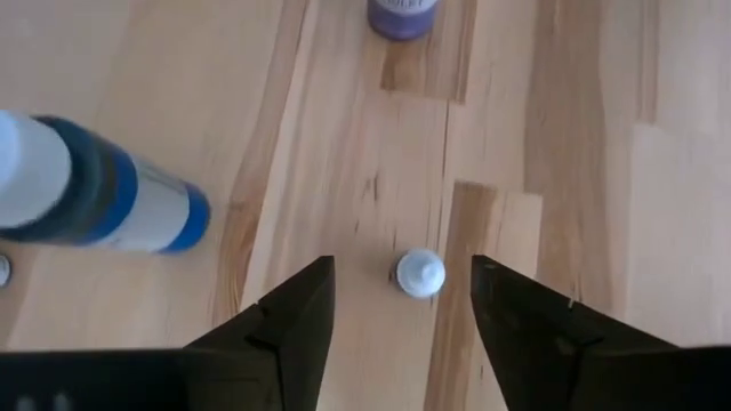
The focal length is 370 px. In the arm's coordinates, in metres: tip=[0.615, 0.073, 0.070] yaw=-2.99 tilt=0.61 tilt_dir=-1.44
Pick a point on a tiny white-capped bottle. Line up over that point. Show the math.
Tiny white-capped bottle: pixel (422, 274)
Spot straight below the gripper: (399, 276)
Gap right in the picture ≈ 0.007 m
Gap up in the picture ≈ 0.000 m
Picture right, in the arm's axes = (cos(yaw), sin(yaw)) = (cos(-2.99), sin(-2.99)) = (-0.989, -0.151)
Picture up, in the arm's axes = (-sin(yaw), cos(yaw)) = (0.151, -0.989)
Move = gap right × picture right + gap up × picture up = 0.007 × (-0.989, -0.151) + 0.000 × (0.151, -0.989) = (-0.007, -0.001) m
Target = tip + move = (0.615, 0.073) + (-0.007, -0.001) = (0.608, 0.072) m
Distance to move = √((-0.007)² + (-0.001)²) = 0.007 m
Lined up before moving (within 0.02 m)? 0.007 < 0.02, so yes
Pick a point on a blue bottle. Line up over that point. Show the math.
Blue bottle: pixel (103, 200)
Spot straight below the gripper: (399, 276)
Gap right in the picture ≈ -0.084 m
Gap up in the picture ≈ 0.017 m
Picture right, in the arm's axes = (cos(yaw), sin(yaw)) = (cos(-2.99), sin(-2.99)) = (-0.989, -0.151)
Picture up, in the arm's axes = (-sin(yaw), cos(yaw)) = (0.151, -0.989)
Move = gap right × picture right + gap up × picture up = -0.084 × (-0.989, -0.151) + 0.017 × (0.151, -0.989) = (0.086, -0.004) m
Target = tip + move = (0.615, 0.073) + (0.086, -0.004) = (0.701, 0.069) m
Distance to move = √(0.086² + (-0.004)²) = 0.086 m
Lined up before moving (within 0.02 m)? 0.086 ≥ 0.02, so no
